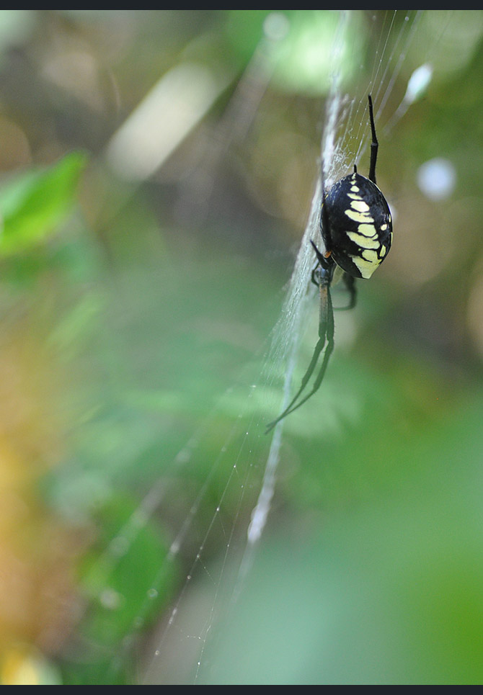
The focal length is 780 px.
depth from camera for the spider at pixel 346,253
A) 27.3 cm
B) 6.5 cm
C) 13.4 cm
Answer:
C)
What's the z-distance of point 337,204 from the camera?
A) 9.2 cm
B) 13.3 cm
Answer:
B)
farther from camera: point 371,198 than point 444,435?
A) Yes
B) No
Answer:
B)
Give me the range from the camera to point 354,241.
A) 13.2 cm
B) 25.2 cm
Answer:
A)
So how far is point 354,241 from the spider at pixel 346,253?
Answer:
0.3 cm
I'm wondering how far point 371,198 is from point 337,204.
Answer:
0.6 cm
